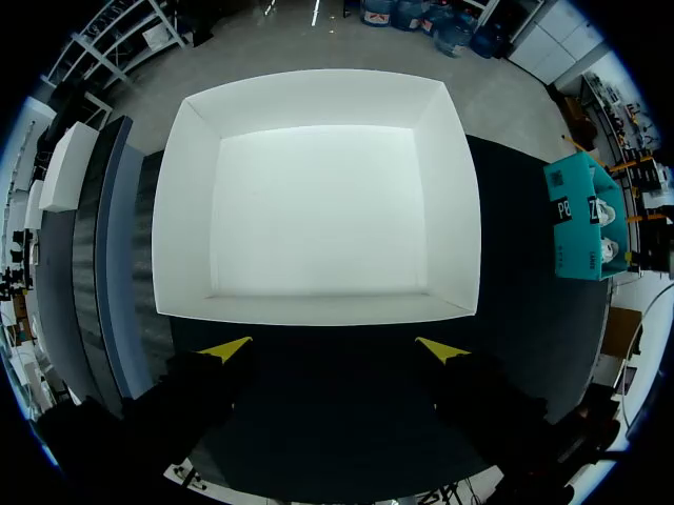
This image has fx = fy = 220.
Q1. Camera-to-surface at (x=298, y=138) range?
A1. 0.345 metres.

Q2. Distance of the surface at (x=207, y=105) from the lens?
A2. 0.243 metres.

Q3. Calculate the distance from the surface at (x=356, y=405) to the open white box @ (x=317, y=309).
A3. 0.236 metres.

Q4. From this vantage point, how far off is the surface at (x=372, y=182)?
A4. 0.347 metres.

